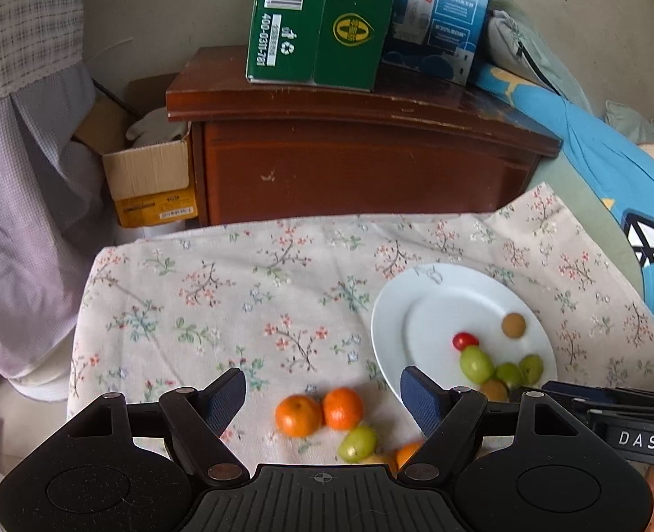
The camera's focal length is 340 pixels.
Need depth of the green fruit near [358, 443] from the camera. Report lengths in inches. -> It's 8.0 inches away.
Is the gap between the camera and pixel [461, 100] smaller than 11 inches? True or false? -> False.
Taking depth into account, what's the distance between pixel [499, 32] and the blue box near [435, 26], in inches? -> About 4.1 inches.
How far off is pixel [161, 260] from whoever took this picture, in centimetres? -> That's 32.0 centimetres.
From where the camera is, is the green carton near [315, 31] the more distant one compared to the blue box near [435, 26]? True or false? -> False.
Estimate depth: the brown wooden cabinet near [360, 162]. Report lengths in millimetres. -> About 348 millimetres from the camera.
